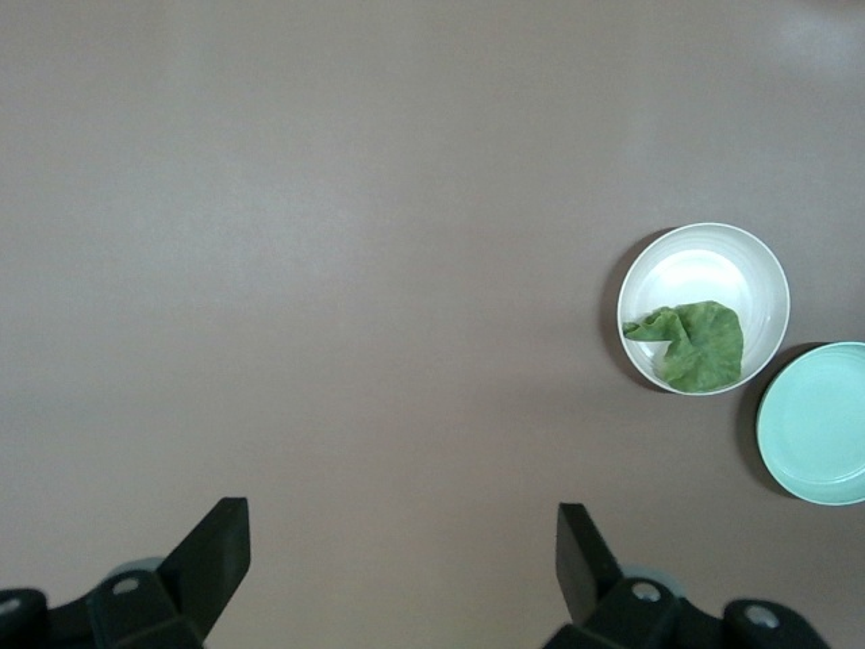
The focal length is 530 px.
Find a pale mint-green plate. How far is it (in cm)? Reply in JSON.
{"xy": [812, 406], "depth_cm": 62.8}
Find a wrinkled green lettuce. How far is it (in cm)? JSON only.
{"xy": [700, 330], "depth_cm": 60.1}
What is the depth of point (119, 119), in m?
0.589
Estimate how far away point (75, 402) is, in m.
0.626
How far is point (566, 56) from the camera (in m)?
0.586
